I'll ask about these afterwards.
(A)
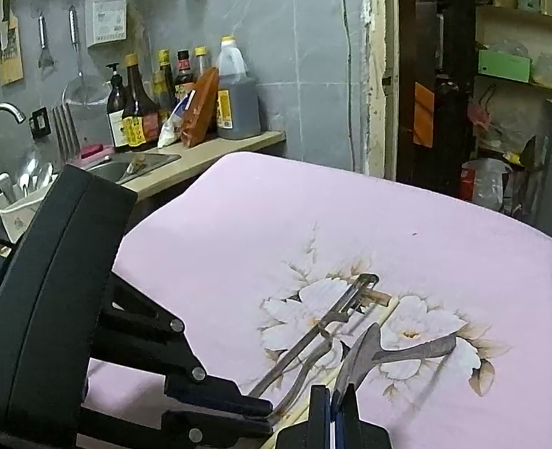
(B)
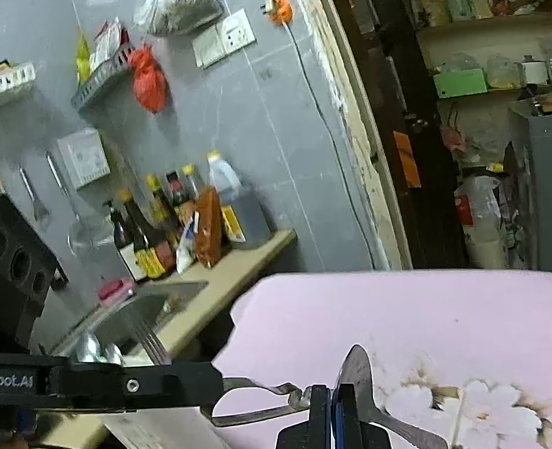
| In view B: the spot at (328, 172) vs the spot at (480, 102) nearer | spot at (328, 172) |
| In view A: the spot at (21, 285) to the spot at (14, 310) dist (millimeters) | 7 |
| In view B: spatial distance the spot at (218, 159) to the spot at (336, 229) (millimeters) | 326 |
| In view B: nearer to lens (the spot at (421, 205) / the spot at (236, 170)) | spot at (236, 170) |
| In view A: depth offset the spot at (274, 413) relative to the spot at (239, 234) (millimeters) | -214 |
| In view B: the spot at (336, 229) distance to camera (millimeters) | 845 |
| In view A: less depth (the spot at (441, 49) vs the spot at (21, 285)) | spot at (21, 285) |
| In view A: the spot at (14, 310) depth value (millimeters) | 70 |
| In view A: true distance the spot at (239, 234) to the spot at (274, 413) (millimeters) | 238 |
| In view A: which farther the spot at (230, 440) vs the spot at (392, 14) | spot at (392, 14) |
